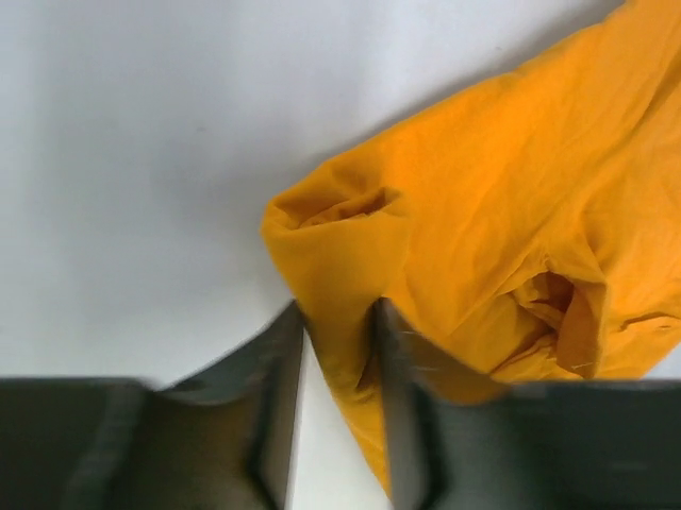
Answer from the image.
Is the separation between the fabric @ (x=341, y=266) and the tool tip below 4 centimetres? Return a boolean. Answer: true
